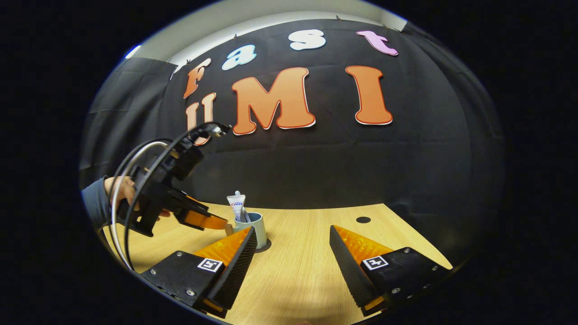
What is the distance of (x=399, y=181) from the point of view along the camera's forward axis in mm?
454

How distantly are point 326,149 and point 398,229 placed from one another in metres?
0.400

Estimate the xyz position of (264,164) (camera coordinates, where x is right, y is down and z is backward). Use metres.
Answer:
(-0.108, -0.011, -0.592)

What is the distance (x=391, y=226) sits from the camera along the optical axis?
332mm

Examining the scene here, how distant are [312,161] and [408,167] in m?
0.397

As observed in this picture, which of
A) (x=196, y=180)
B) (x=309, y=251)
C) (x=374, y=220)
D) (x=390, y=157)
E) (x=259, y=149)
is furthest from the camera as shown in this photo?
(x=196, y=180)

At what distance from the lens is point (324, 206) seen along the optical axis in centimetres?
57.4

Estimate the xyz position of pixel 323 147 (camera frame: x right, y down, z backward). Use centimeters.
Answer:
(11.7, -7.9, -51.0)

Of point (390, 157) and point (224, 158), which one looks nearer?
point (390, 157)

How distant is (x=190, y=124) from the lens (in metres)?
0.673

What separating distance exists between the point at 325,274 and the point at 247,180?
1.733 ft

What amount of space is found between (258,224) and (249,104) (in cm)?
51.1

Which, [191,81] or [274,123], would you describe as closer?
[274,123]

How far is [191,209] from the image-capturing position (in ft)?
0.753

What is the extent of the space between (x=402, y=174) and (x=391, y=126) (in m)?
0.213

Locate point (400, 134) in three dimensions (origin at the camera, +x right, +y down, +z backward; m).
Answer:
(0.407, -0.136, -0.409)

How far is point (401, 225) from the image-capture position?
32.1cm

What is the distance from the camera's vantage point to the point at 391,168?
45.3cm

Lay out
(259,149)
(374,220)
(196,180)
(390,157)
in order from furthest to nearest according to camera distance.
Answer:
(196,180)
(259,149)
(390,157)
(374,220)

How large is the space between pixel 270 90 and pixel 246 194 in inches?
21.02

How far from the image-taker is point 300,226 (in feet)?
1.462

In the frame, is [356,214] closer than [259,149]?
Yes

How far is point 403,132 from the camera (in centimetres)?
40.5
